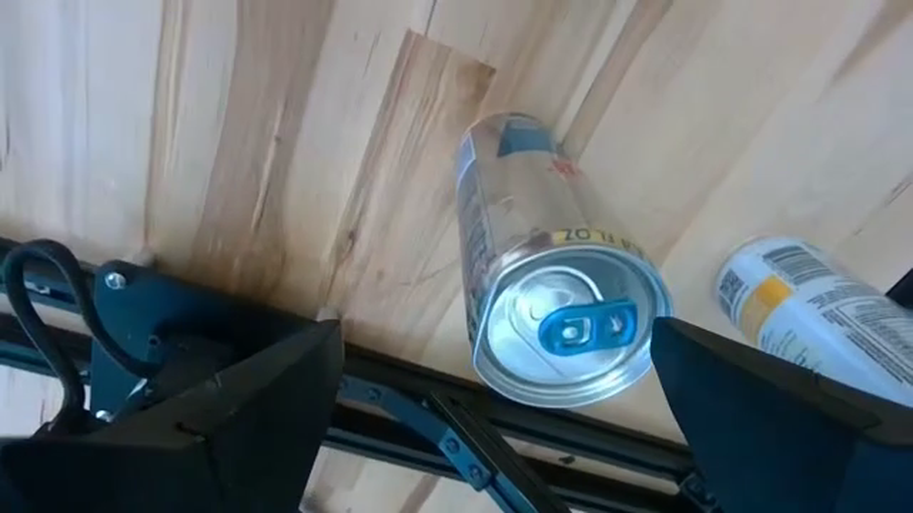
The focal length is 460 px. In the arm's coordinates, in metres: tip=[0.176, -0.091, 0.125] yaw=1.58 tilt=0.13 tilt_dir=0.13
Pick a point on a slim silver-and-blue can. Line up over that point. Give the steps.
Slim silver-and-blue can: pixel (562, 308)
Spot straight below the gripper: (499, 322)
Offset right in the picture ≈ 0.016 m
Offset up in the picture ≈ 0.004 m
Picture right, in the arm's axes = (cos(yaw), sin(yaw)) = (cos(1.58), sin(1.58)) = (-0.009, 1.000)
Picture up, in the arm's axes = (-sin(yaw), cos(yaw)) = (-1.000, -0.009)
Move = offset right × picture right + offset up × picture up = 0.016 × (-0.009, 1.000) + 0.004 × (-1.000, -0.009) = (-0.004, 0.016) m
New position = tip + move = (0.176, -0.091) + (-0.004, 0.016) = (0.172, -0.075) m
Length of the move = √((-0.004)² + 0.016²) = 0.016 m
Lined up before the move (within 0.02 m)? 0.016 < 0.02, so yes
